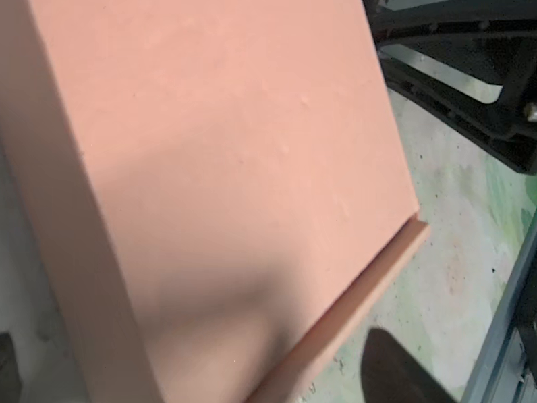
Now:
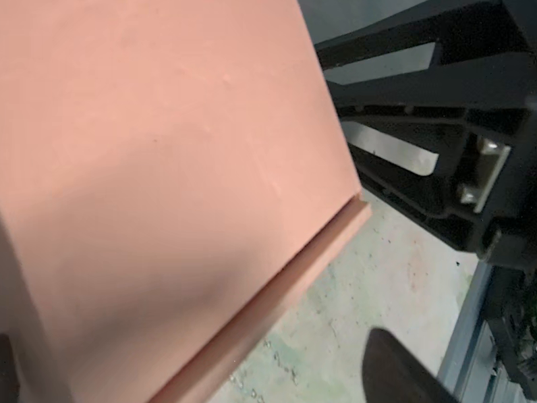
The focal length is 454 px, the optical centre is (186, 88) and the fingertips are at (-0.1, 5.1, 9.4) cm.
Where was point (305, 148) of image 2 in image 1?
[371, 168]
